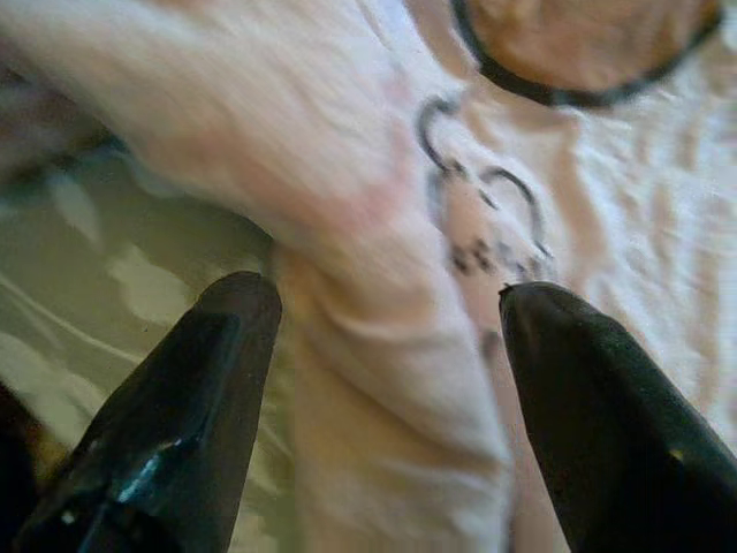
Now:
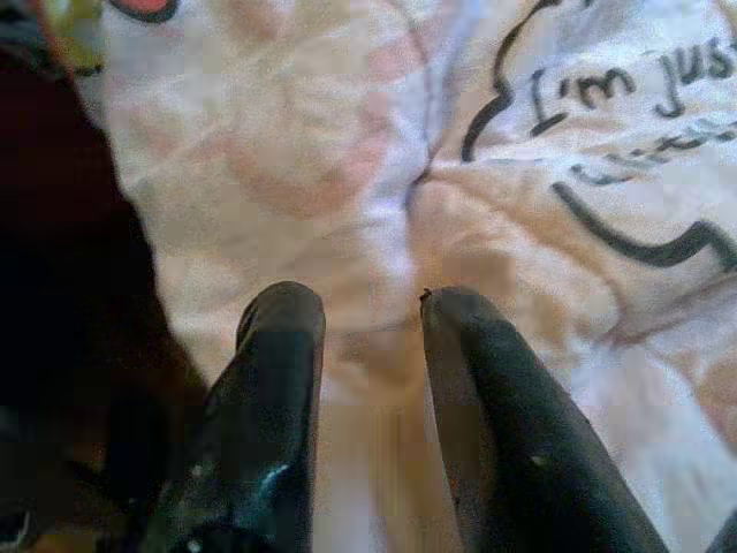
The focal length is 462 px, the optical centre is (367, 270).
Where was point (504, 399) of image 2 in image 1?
on the gripper
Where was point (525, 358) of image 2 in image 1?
on the gripper
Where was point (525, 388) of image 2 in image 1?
on the gripper
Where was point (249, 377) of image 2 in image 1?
on the gripper
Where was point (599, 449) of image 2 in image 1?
on the gripper
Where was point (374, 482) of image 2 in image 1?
out of view
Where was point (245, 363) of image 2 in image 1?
on the gripper
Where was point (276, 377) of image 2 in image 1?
on the gripper
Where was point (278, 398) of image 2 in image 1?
on the gripper
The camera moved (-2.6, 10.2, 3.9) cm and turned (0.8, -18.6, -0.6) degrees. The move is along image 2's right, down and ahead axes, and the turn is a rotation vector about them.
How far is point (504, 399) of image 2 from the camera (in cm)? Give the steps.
Match in image 1: it moves with the camera, so can't triangulate
Estimated depth ~ 6.3 cm
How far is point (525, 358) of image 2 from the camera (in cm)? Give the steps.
Match in image 1: it moves with the camera, so can't triangulate
Estimated depth ~ 6.8 cm
